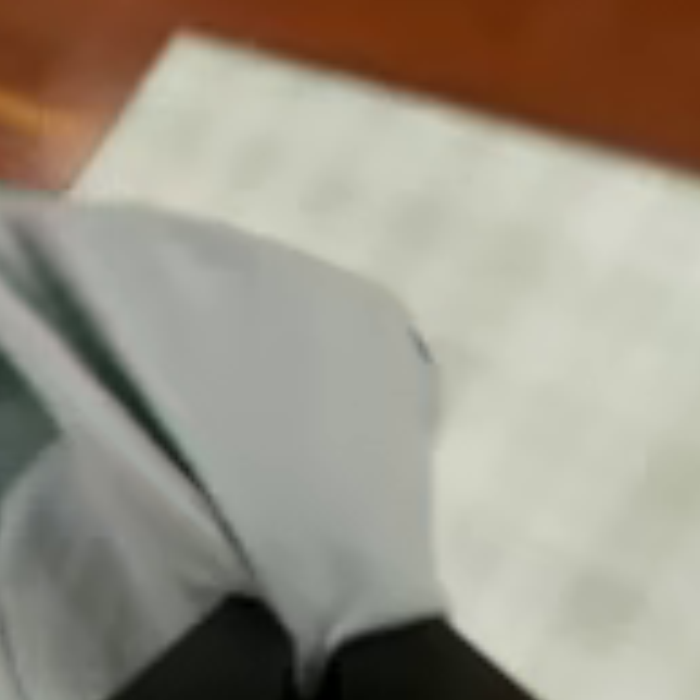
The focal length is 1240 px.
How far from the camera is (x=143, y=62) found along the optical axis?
3.252ft

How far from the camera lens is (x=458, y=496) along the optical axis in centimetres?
67.9

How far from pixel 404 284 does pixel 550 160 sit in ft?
0.375

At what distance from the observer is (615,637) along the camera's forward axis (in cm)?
61.0

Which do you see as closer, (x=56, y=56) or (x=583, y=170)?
(x=583, y=170)

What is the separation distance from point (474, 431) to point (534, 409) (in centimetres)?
3.6

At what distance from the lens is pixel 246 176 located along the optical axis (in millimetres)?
860

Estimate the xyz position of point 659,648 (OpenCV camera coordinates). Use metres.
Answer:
(0.147, 0.142, 0.599)

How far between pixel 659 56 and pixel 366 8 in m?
0.235

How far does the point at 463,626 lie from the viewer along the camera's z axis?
2.114 feet

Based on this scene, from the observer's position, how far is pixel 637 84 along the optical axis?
2.485 feet

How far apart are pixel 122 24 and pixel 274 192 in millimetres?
286

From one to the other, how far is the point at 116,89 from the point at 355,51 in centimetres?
22.0

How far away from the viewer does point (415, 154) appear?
0.799m

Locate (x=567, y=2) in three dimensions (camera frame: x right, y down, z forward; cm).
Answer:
(14.1, -22.6, 81.4)

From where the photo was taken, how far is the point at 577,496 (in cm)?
64.8

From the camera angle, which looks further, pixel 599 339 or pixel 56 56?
pixel 56 56

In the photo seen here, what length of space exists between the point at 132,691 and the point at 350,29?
804 millimetres

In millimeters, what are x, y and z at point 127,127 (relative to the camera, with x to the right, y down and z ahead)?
(-170, -170, 944)

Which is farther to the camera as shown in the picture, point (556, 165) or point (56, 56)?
point (56, 56)

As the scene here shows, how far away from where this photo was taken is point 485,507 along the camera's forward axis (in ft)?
2.192
